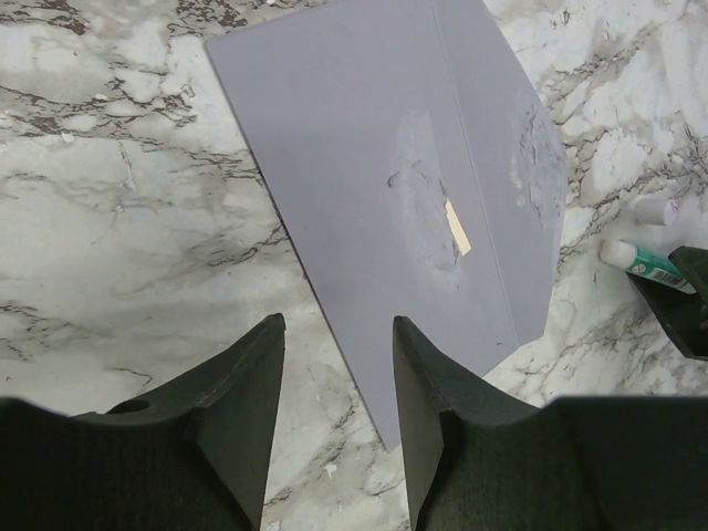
> In this picture, how far from the camera is the peach-tan paper letter at (x=457, y=228)?
A. 12 cm
B. 3 cm
C. 6 cm
D. 24 cm
D.
> Not the pixel distance, the real one: how far is the spot at (x=554, y=492) from the peach-tan paper letter at (x=457, y=228)?
A. 32 cm
B. 21 cm
B.
> Please determine how far apart the spot at (x=333, y=434) and the spot at (x=435, y=50) are.
A. 20 cm
B. 32 cm
C. 13 cm
A.
> Let me know the depth of the spot at (x=172, y=481).
A. 6 cm
B. 10 cm
A.
